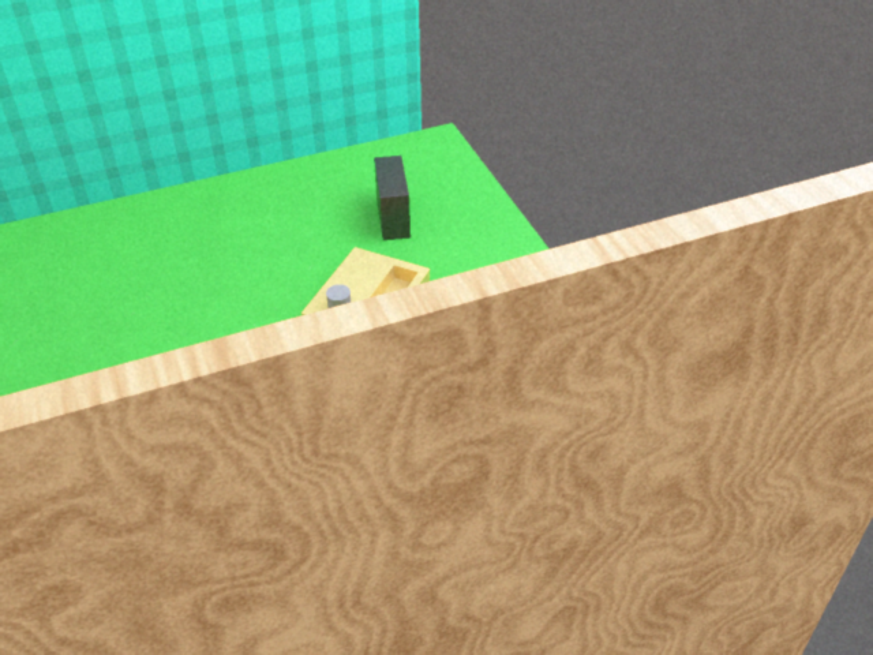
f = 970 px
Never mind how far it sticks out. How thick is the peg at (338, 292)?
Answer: roughly 1.1 inches
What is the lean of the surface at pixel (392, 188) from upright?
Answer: roughly 89 deg
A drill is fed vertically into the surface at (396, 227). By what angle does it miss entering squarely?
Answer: roughly 90 deg
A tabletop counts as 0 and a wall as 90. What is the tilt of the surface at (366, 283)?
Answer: roughly 0 deg
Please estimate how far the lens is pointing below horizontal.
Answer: roughly 44 deg
